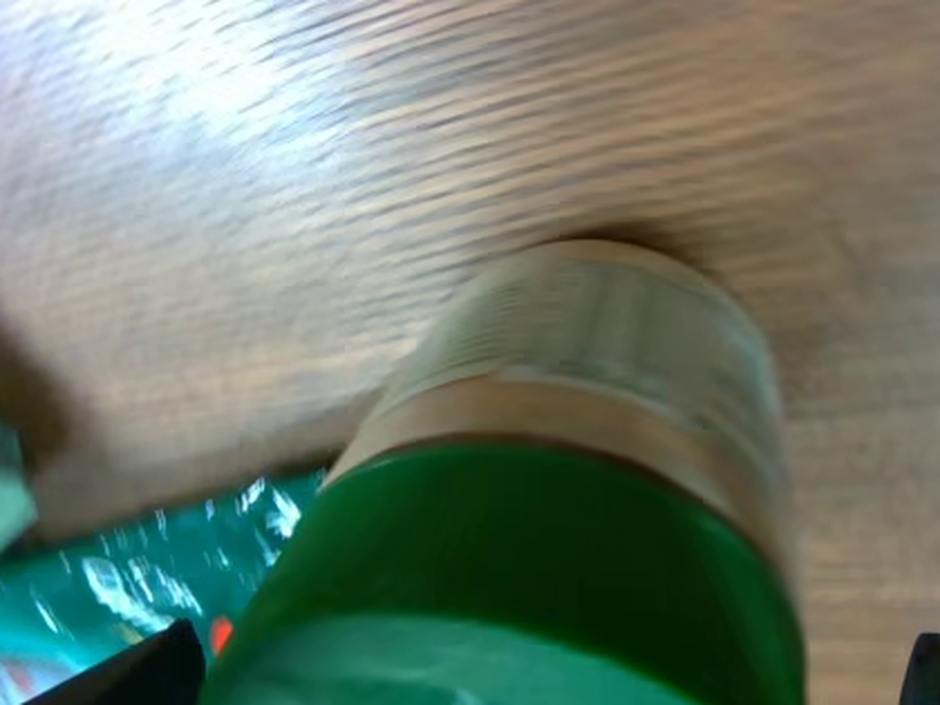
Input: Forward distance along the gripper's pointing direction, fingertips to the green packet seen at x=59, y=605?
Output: 9 cm
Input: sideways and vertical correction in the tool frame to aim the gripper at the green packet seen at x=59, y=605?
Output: Left 14 cm and down 7 cm
